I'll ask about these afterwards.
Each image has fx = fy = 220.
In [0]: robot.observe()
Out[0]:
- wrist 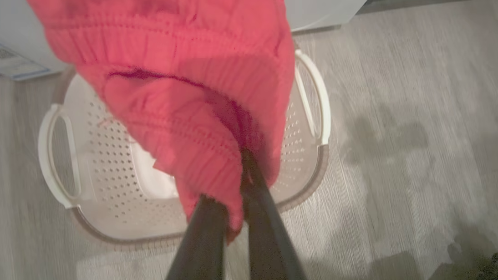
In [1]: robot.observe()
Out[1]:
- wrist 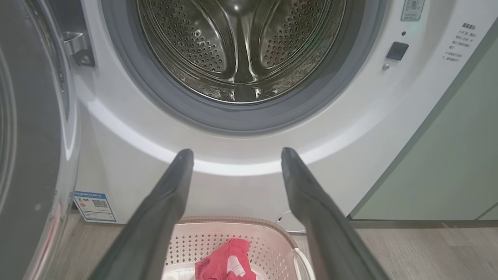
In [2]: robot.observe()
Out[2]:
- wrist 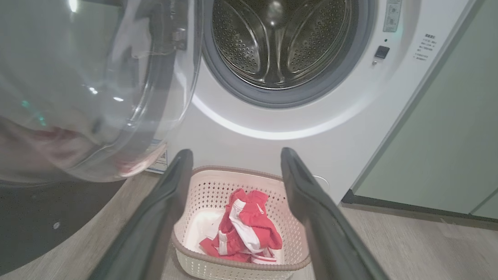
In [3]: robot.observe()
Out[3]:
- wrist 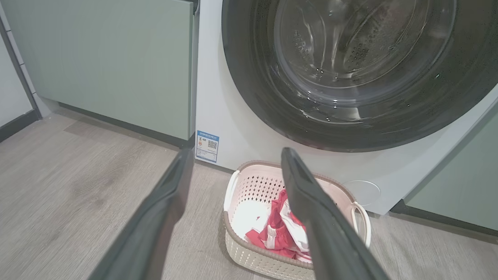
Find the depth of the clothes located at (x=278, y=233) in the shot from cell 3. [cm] Approximately 47.8 cm.
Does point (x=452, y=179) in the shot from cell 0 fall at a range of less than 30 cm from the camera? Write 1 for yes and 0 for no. 0
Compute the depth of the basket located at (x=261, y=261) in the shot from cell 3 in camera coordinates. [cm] 44.2 cm, roughly.
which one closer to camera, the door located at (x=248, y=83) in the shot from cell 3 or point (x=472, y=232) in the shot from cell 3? The door located at (x=248, y=83) in the shot from cell 3, it seems.
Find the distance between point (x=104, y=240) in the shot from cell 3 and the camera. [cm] 51.9 cm or so.
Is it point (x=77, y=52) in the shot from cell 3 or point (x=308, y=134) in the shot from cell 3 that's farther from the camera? Point (x=77, y=52) in the shot from cell 3, I'd say.
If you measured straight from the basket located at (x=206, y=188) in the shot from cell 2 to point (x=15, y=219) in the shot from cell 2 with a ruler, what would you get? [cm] About 42.4 cm, straight-line.
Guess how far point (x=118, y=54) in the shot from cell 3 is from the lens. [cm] Its depth is about 57.4 cm.
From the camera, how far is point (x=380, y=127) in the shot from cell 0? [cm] Somewhere near 46.4 cm.
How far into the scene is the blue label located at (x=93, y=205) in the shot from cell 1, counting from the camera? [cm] I'd estimate 46.3 cm.
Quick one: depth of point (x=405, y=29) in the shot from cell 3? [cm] About 41.1 cm from the camera.
